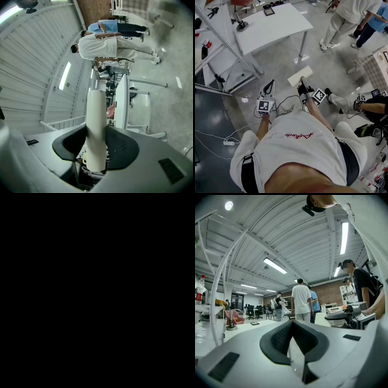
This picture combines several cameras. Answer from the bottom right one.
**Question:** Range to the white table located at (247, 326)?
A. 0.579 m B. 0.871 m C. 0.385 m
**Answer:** A

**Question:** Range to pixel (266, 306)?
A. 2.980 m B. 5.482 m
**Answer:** B

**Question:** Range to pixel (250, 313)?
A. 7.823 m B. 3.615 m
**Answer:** B

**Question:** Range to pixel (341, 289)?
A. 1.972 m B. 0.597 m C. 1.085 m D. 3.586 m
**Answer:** D

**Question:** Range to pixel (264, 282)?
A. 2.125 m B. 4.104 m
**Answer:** B

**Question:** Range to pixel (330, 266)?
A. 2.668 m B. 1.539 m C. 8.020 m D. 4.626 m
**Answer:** A

